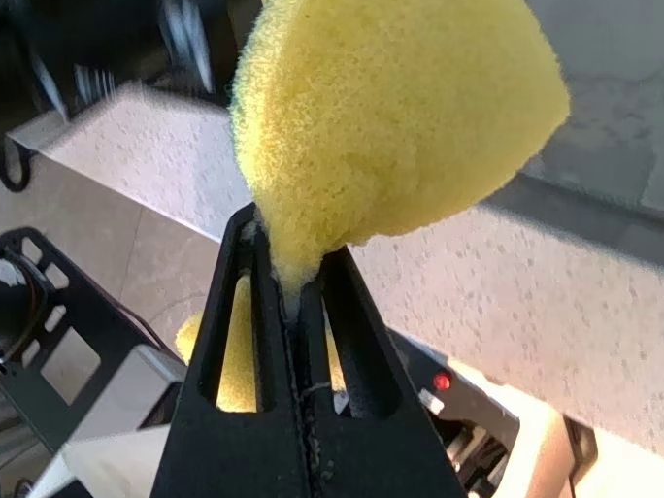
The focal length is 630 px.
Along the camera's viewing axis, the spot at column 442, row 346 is 43.7 centimeters out.
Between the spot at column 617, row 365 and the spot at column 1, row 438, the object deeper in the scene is the spot at column 1, row 438.
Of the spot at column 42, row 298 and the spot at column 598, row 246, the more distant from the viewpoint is the spot at column 42, row 298.
